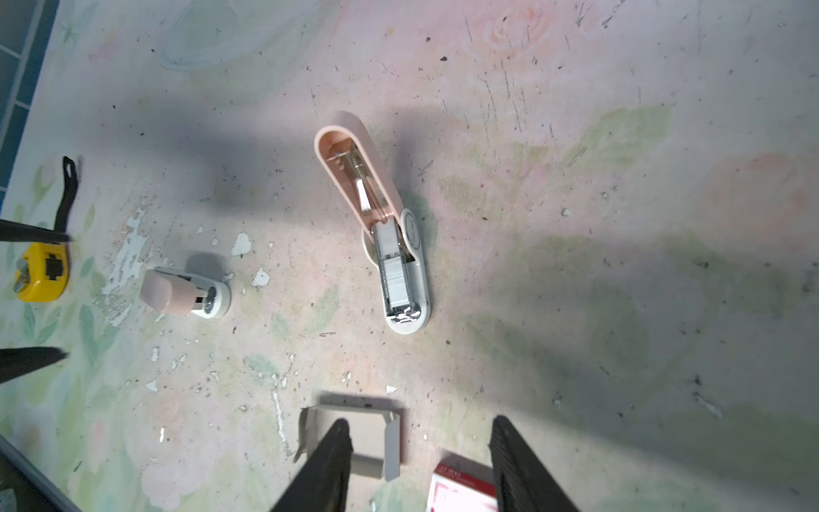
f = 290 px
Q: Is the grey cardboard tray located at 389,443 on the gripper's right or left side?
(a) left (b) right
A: (a) left
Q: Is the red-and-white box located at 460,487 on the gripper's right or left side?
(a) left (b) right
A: (b) right
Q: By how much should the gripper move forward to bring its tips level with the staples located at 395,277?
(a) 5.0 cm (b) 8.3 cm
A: (b) 8.3 cm
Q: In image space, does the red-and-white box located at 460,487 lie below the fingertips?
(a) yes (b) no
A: (a) yes
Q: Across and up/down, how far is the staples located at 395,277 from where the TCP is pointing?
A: left by 1.0 cm, up by 0.9 cm
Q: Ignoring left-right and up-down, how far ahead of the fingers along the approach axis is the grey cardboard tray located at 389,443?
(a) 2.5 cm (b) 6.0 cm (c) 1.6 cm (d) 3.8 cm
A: (d) 3.8 cm
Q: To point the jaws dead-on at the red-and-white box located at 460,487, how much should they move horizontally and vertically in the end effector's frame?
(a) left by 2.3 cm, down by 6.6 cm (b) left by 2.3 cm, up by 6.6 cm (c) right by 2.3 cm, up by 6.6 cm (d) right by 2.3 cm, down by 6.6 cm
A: (d) right by 2.3 cm, down by 6.6 cm
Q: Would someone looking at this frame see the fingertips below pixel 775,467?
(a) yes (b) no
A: (b) no
